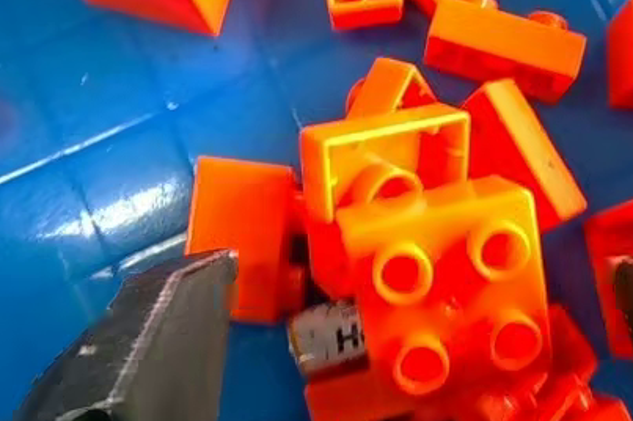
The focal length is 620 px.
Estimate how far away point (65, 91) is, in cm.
13.8
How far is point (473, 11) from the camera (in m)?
0.128
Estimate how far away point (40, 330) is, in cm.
13.1
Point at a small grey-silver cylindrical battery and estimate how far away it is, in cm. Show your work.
Location: (330, 338)
Endpoints: (321, 303), (332, 375)
Size in pixels = √((332 - 321)² + (375 - 303)²) = 73 px
Actual size ≈ 1.4 cm
Depth = focal length · actual size / size in pixels = 620 · 1.4 / 73 = 11.9 cm
